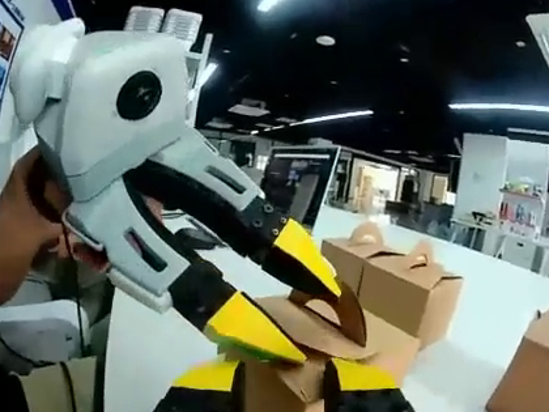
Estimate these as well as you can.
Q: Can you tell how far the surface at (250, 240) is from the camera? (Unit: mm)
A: 143 millimetres.
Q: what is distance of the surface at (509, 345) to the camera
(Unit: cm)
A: 23.8 centimetres.
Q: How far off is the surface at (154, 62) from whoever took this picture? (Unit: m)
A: 0.094 metres.
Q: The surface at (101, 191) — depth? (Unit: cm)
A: 11.4 centimetres.
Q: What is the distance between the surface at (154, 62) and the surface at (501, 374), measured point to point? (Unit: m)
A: 0.399 metres.
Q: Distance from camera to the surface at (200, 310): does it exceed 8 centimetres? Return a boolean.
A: True
